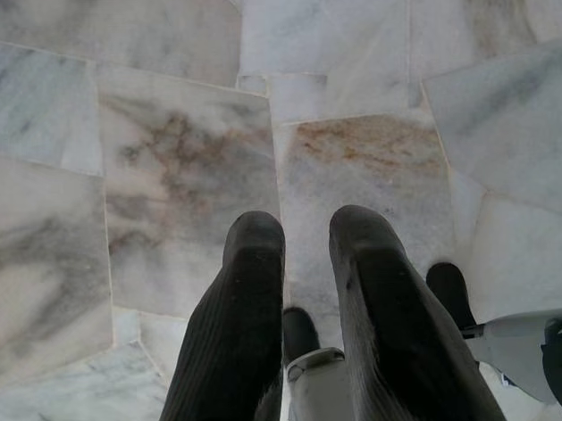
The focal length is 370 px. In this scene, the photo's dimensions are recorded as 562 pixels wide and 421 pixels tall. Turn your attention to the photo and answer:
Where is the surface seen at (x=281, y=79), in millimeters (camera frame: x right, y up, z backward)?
(0, 246, -677)

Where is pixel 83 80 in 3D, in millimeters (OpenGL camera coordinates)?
(-372, 245, -675)

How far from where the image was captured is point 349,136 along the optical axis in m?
0.671

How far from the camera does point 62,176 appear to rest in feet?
2.185

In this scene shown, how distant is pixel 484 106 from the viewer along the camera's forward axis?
0.678 m

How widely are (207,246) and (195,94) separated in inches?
11.27

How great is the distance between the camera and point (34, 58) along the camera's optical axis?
676 mm

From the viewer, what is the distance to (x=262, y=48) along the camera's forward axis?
67.9 cm

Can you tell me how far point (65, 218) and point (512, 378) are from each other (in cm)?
73.6

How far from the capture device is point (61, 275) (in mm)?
657

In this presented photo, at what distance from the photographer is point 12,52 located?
676 millimetres

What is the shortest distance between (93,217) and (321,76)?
499 mm

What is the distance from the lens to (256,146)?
26.35 inches

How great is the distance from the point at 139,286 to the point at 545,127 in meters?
0.817

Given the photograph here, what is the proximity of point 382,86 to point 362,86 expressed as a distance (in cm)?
3.9

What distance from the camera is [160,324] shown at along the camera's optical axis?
0.655m

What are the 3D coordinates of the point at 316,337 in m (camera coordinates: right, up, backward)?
(0.063, -0.225, -0.636)

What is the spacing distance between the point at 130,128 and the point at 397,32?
0.537 meters
